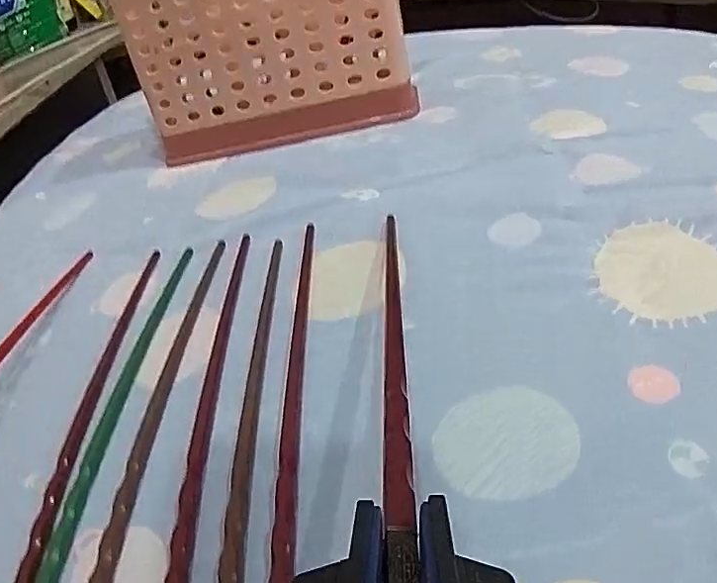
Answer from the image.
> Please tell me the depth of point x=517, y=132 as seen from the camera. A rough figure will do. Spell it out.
thirty-five centimetres
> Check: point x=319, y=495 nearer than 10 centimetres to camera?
no
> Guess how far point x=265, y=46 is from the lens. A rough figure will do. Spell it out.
thirty-seven centimetres
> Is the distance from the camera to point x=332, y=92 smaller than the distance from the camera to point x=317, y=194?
no
